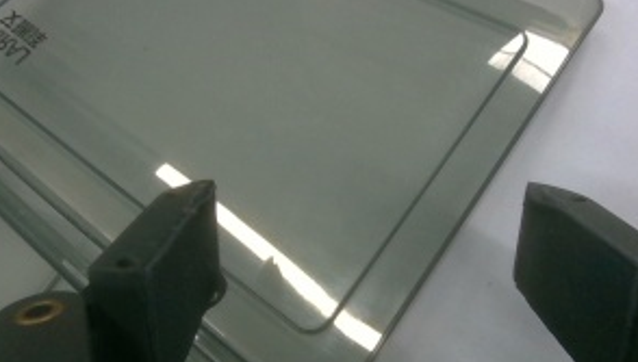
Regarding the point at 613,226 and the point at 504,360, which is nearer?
the point at 613,226

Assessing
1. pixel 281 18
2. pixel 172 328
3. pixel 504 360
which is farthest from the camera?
pixel 281 18

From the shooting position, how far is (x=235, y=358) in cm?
13.4

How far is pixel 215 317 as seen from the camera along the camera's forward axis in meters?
0.138

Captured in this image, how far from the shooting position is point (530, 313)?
12.2 cm

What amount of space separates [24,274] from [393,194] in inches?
4.42

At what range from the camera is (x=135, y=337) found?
6.5 cm

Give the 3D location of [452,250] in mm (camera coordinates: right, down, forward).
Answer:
(37, 19, 131)

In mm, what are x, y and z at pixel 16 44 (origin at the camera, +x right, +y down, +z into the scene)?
(-118, -53, 183)

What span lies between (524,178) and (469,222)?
0.065 feet

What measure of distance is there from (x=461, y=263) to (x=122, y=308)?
0.093 m

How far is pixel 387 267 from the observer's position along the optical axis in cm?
13.3

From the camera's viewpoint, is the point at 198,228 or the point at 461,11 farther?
the point at 461,11

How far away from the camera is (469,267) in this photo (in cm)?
12.9

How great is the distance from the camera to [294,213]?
143mm

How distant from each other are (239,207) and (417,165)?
0.183ft

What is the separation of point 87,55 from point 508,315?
0.169 metres

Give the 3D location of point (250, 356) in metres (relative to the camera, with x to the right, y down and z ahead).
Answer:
(-0.019, 0.049, 0.133)

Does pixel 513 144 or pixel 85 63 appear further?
pixel 85 63

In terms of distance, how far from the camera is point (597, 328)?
0.072 meters

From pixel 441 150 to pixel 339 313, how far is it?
56mm

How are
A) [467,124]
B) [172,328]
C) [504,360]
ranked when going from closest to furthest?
[172,328] < [504,360] < [467,124]

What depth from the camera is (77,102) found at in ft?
0.564
